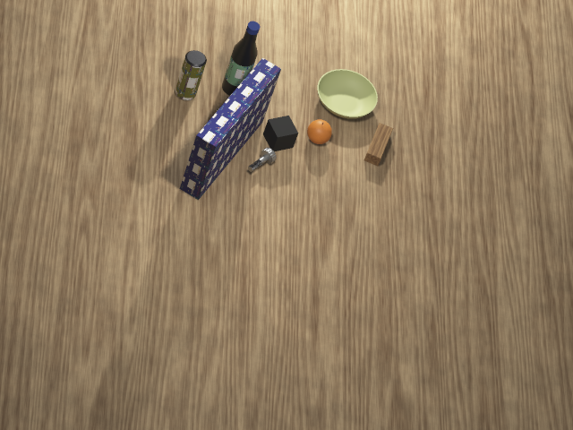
**Question:** How far back from the lens is the bottle at [242, 59]?
a: 10.0m
b: 18.1m
c: 5.5m
**Answer:** c

**Question:** What distance is point [221, 121] from the camera at?
a: 18.1m
b: 5.3m
c: 9.8m
d: 33.6m
**Answer:** b

**Question:** i need the depth for the block at [280, 133]
a: 3.9m
b: 5.5m
**Answer:** b

**Question:** camera to the bolt at [265, 158] distance pls
a: 1.5m
b: 5.5m
c: 2.3m
d: 3.5m
**Answer:** b

**Question:** please estimate depth for point [21, 356]
a: 5.0m
b: 11.0m
**Answer:** a

**Question:** dist the block at [280, 133] to point [193, 189]?
a: 0.2m
b: 0.5m
c: 0.3m
d: 0.4m
**Answer:** c

**Question:** Estimate depth: point [363, 98].
a: 5.7m
b: 3.3m
**Answer:** a

**Question:** Estimate depth: point [427, 125].
a: 5.7m
b: 4.0m
c: 8.1m
d: 2.8m
**Answer:** a

